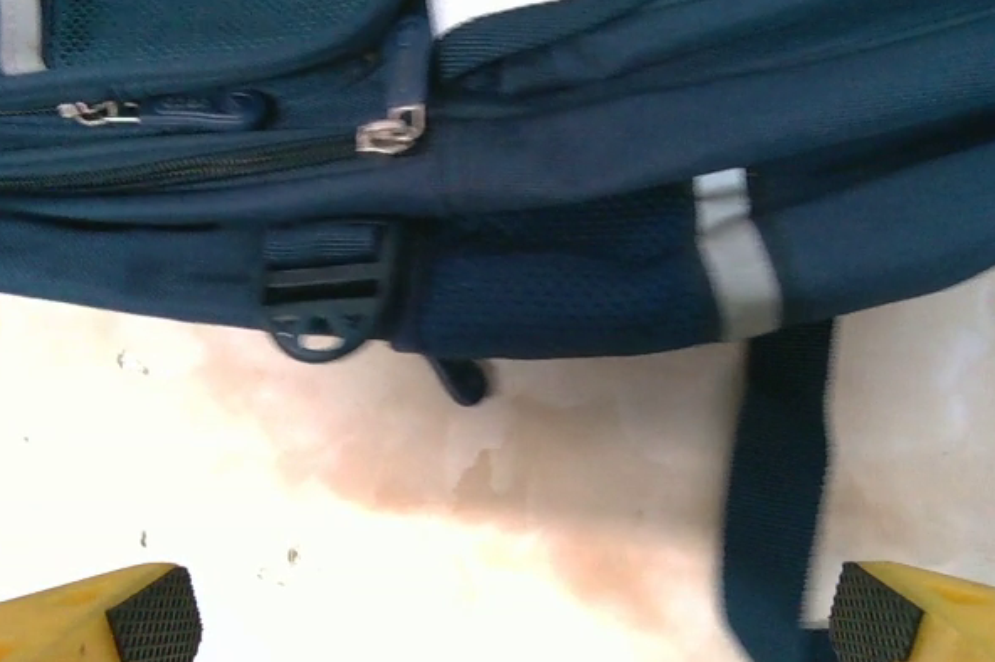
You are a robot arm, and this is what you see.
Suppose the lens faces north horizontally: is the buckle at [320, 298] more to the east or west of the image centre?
west
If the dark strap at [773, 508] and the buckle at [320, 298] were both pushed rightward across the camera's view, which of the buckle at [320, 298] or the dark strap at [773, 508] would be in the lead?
the dark strap
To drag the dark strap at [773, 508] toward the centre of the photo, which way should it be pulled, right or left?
left
